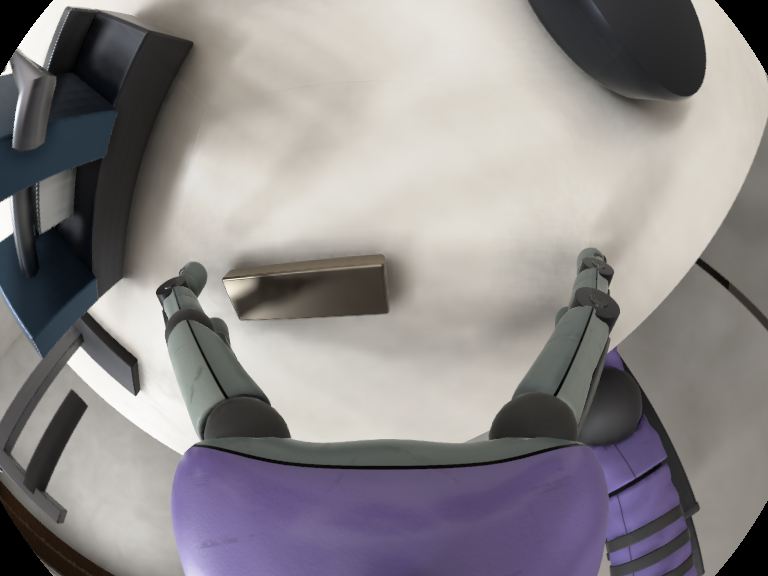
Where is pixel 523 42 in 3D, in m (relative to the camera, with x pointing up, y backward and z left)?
(0.109, -0.069, -0.062)

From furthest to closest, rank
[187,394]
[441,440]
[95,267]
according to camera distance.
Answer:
[441,440] → [95,267] → [187,394]

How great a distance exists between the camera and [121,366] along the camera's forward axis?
187 millimetres

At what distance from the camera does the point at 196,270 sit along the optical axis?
0.346 ft

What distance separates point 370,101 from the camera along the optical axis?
0.091m

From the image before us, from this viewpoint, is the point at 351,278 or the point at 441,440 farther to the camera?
the point at 441,440

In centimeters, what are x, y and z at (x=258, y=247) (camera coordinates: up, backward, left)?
(2.1, -12.8, 6.6)

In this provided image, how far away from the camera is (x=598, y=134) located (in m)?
0.087

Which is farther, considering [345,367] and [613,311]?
[345,367]

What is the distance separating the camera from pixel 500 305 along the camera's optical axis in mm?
145

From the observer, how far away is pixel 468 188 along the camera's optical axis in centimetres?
11.0

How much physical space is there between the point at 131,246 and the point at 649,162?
0.346 m

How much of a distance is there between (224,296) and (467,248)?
0.146 m

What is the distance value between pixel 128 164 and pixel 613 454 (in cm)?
47.3

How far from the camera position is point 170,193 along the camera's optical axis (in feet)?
0.358

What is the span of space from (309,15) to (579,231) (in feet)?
0.566

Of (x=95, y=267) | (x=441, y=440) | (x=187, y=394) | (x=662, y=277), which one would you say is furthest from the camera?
(x=441, y=440)

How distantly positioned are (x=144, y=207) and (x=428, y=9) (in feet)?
0.614

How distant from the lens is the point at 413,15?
0.068m

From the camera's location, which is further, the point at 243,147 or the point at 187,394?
the point at 243,147

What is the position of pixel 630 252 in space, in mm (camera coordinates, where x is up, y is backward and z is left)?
(24, -121, -164)

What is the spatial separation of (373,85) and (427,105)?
0.079ft

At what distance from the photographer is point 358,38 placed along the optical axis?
2.94 inches
